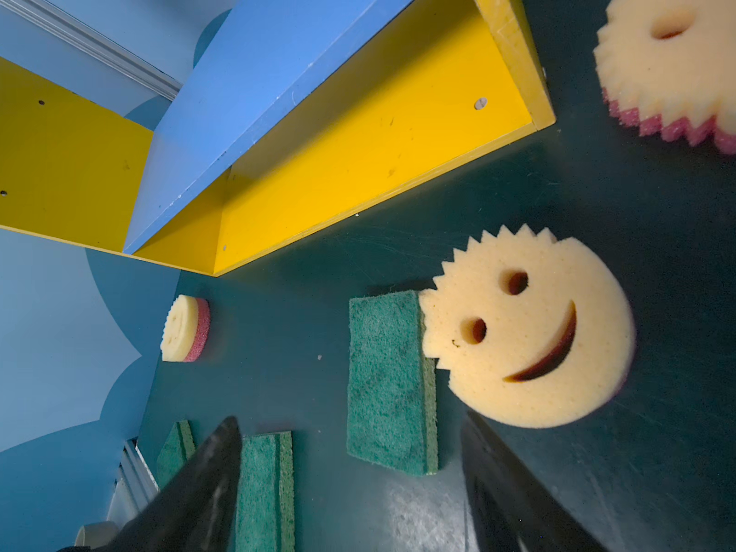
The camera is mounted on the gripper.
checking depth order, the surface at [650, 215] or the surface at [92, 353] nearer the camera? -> The surface at [650, 215]
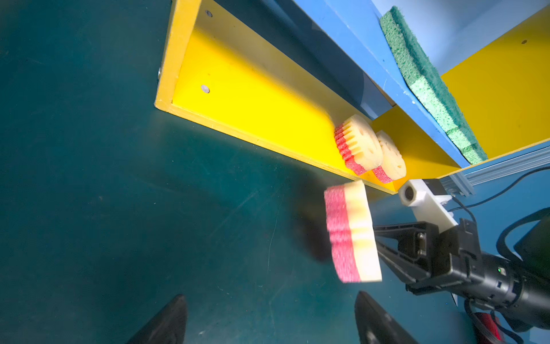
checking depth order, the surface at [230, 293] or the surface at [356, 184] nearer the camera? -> The surface at [230, 293]
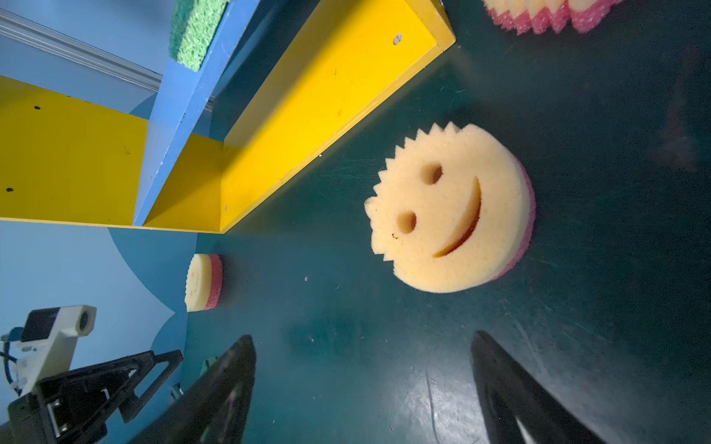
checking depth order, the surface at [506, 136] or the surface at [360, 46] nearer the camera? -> The surface at [506, 136]
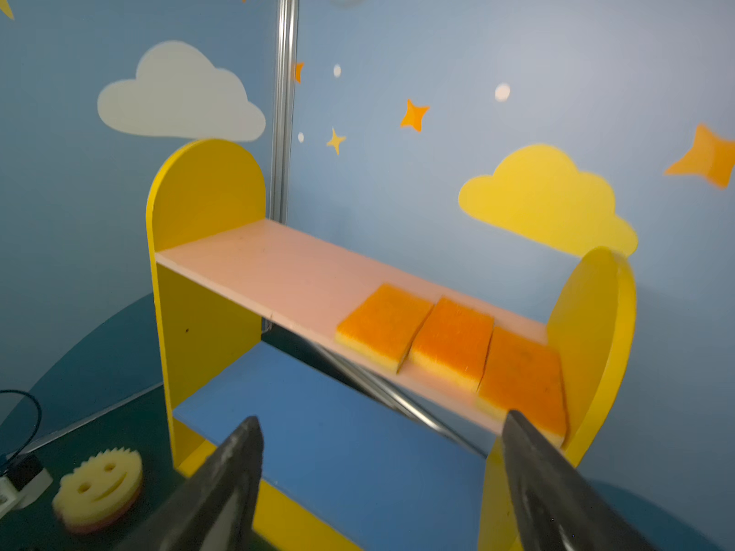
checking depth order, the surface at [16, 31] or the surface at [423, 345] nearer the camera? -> The surface at [423, 345]
